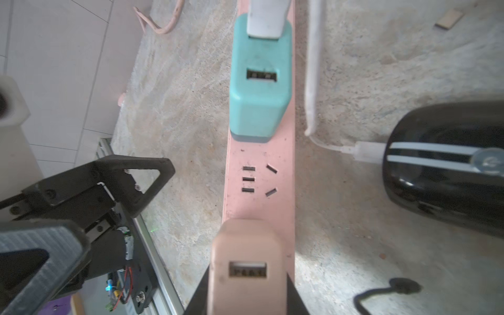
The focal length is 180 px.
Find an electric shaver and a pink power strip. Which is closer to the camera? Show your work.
Electric shaver: pixel (442, 185), depth ≈ 8.1 cm
Pink power strip: pixel (261, 201), depth ≈ 10.5 cm
Depths: 8.1 < 10.5
Closer to the camera: electric shaver
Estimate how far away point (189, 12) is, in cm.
26.9
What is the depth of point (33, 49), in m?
0.34
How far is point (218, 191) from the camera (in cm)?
20.8
